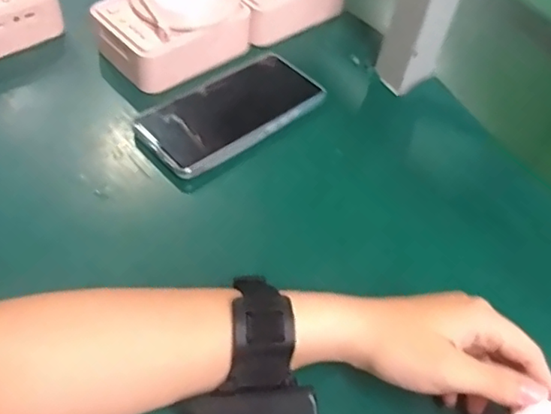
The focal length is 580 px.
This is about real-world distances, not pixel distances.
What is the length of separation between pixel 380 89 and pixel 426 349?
11.53 inches

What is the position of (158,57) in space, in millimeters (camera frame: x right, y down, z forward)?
(-102, -130, 502)

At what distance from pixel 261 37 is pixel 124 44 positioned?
13.6 centimetres

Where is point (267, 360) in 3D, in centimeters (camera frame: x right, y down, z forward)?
(-0.5, 8.8, 33.3)

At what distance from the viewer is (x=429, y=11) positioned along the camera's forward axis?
49.5 cm

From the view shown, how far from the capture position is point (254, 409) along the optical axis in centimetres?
32.3

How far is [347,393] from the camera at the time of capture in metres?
0.362

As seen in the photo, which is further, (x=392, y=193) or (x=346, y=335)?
(x=392, y=193)

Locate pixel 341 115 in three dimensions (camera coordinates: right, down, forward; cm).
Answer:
(5.9, -8.2, 52.4)

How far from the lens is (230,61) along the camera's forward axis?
0.558 metres

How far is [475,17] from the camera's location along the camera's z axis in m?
0.873

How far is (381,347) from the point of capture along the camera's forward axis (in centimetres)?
32.8

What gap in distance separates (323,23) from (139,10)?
0.195m

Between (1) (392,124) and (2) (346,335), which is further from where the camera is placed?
(1) (392,124)

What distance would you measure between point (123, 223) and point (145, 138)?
108 millimetres

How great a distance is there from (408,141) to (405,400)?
24.2cm

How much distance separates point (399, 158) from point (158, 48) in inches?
9.11

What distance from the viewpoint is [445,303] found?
0.350m

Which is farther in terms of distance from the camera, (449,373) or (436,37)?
(436,37)

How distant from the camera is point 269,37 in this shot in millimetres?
583

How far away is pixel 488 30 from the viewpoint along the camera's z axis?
87.2 centimetres
